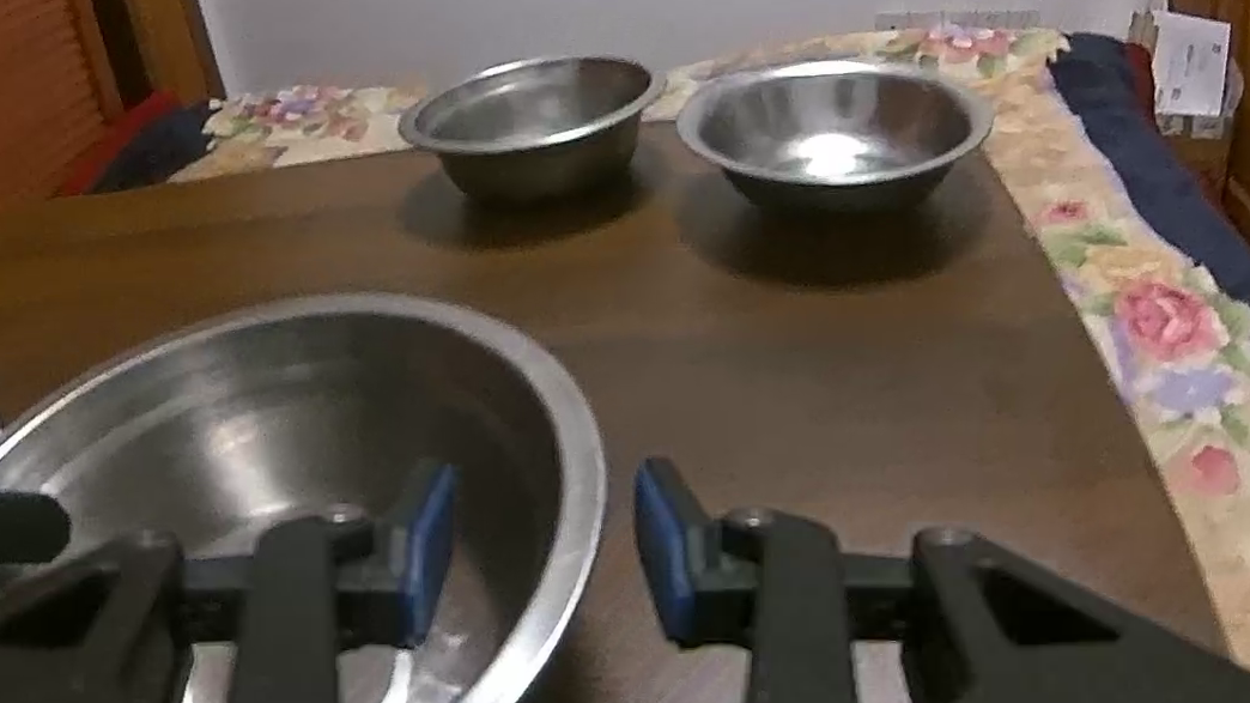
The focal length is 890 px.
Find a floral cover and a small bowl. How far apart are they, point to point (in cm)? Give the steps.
Floral cover: at (1249, 569), depth ≈ 40.1 cm
Small bowl: at (517, 152), depth ≈ 37.0 cm
Gap in the image plane ≈ 51.2 cm
Depth gap = 40.1 − 37.0 = 3.1 cm
Total distance = √(gap in the image plane² + depth gap²) = √(51.2² + 3.1²) = 51.3 cm
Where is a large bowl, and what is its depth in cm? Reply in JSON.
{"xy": [225, 428], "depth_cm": 22.6}
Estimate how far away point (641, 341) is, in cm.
29.9
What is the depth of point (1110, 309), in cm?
65.7
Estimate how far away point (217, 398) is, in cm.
22.5
